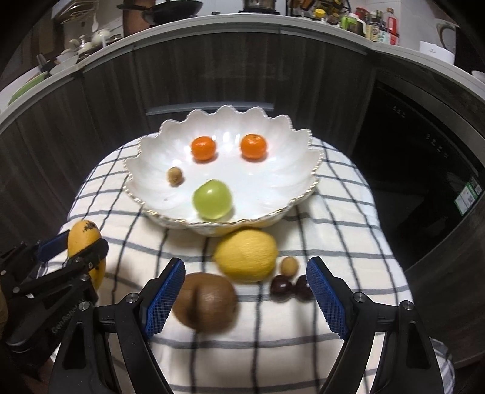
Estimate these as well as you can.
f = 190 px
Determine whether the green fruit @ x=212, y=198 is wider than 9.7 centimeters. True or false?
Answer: False
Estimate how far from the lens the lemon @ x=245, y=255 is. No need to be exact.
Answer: 17 centimeters from the camera.
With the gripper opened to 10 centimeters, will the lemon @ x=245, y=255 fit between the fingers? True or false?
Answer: True
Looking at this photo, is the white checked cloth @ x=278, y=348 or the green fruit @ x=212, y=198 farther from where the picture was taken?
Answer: The green fruit is deeper.
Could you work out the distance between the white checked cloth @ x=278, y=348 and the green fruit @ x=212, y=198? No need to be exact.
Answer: approx 18 centimeters
